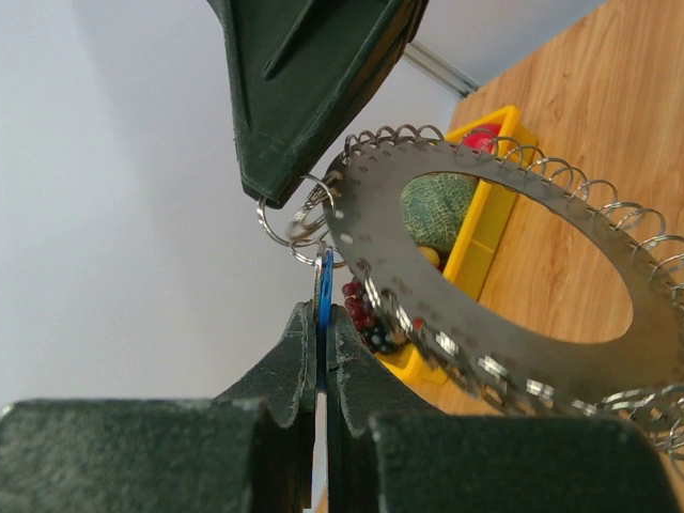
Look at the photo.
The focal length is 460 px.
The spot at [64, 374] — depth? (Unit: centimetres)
61.0

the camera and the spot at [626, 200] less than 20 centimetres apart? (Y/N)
N.

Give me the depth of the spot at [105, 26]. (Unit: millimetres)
684

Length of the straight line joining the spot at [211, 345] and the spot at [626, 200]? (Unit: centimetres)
55.8

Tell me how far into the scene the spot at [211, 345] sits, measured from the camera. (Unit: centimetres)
68.7

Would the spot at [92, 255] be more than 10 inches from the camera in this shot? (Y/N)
Y.

